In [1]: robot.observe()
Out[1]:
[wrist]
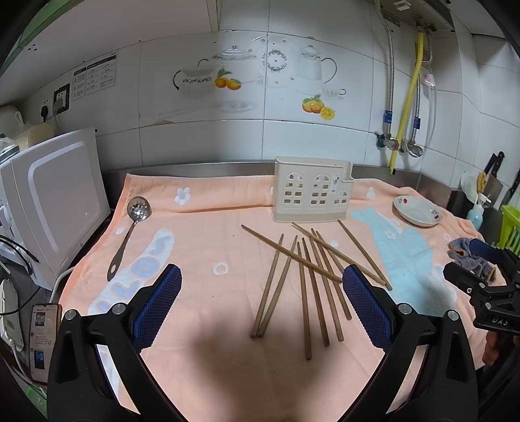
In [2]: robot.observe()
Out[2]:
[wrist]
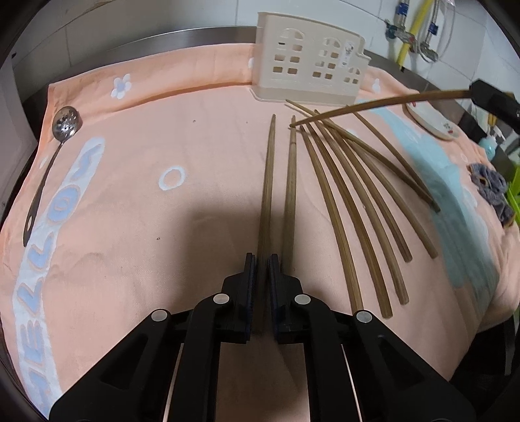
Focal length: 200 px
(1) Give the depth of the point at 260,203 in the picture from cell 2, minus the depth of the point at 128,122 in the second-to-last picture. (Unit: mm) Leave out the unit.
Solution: -251
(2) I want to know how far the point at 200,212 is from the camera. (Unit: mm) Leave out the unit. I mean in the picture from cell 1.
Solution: 488
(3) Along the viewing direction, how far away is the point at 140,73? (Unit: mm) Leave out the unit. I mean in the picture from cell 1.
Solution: 352
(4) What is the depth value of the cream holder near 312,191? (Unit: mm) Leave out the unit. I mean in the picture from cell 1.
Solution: 436
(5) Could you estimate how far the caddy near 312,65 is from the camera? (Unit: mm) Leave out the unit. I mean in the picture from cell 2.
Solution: 232
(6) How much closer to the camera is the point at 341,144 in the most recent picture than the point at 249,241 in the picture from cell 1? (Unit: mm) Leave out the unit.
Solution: 178
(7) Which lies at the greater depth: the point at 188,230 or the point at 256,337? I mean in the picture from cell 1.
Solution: point at 188,230
